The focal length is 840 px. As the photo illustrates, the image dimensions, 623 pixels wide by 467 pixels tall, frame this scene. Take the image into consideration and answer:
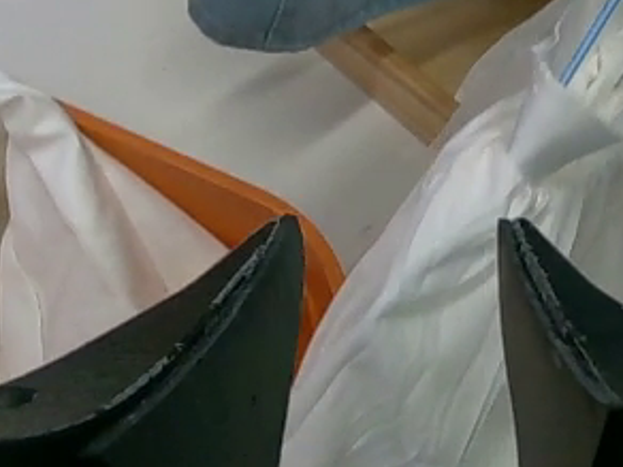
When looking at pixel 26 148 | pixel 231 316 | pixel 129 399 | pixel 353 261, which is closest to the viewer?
pixel 129 399

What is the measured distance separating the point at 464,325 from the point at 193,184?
19.6 centimetres

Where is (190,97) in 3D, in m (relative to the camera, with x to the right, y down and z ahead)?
(-0.091, -0.106, 0.658)

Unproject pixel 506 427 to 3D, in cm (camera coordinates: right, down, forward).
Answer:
(13.4, 13.2, 57.6)

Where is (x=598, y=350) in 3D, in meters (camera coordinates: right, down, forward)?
(0.029, 0.012, 0.085)

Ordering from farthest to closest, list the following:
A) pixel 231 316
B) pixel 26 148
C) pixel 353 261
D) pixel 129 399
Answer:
pixel 353 261 > pixel 26 148 > pixel 231 316 > pixel 129 399

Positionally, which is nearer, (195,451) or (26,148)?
(195,451)

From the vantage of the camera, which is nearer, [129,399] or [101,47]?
[129,399]

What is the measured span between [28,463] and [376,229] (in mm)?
578

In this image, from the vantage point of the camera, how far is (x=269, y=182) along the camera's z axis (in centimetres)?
63.4

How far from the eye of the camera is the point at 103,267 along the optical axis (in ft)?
1.393

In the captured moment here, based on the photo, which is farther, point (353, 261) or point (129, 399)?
point (353, 261)

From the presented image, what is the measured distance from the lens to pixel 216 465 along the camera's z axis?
0.095 meters

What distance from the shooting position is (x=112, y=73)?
0.658 metres

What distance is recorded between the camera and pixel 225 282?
114mm

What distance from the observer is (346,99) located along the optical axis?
67.5 centimetres

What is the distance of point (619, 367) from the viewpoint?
8.0cm

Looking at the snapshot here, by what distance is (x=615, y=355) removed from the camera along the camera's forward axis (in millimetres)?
83

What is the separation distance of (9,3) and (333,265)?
397 mm

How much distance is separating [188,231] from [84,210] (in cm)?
6.5

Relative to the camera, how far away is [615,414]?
6.6 cm

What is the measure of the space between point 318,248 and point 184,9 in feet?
1.112
